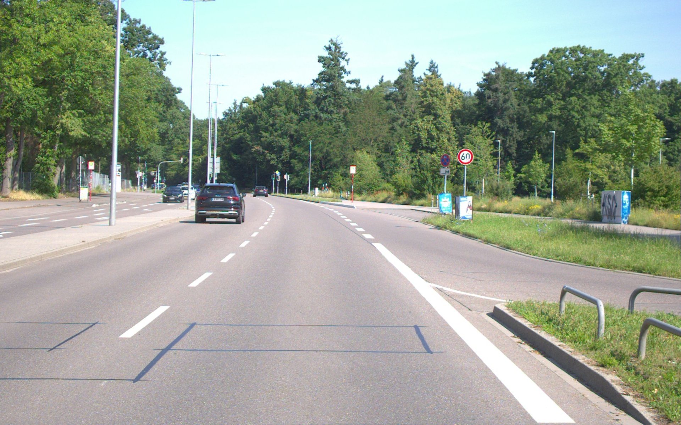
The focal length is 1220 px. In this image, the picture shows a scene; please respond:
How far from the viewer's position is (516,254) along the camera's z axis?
28.9 metres

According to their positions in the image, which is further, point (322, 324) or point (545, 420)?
point (322, 324)

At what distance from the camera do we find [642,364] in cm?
1003

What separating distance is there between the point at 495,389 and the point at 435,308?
234 inches

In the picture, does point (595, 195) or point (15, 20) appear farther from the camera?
point (15, 20)

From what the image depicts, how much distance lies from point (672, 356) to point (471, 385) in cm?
200

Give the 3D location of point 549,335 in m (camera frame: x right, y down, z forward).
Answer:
(2.05, 1.23, 11.81)

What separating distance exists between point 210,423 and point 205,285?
10.2 metres

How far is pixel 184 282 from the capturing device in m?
18.7

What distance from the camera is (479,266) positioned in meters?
24.3

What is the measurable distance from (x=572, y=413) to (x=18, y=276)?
13.0 meters

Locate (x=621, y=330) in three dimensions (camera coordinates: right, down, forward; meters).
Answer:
(2.76, 1.19, 11.87)

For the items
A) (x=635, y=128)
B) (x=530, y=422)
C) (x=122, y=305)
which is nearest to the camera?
(x=530, y=422)

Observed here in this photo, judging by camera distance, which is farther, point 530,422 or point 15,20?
point 15,20

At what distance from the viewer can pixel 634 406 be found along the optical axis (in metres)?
8.45

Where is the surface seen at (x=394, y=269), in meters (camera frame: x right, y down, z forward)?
(1.02, 1.11, 22.12)

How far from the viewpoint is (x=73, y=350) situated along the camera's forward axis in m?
11.1

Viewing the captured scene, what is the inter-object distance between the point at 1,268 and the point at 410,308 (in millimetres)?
8146

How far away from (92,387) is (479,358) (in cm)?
360

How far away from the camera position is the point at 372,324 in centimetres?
1345

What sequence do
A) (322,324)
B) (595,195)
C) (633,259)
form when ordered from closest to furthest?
(322,324), (633,259), (595,195)

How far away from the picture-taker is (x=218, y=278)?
1949 centimetres

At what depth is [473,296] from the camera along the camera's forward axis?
56.0 ft
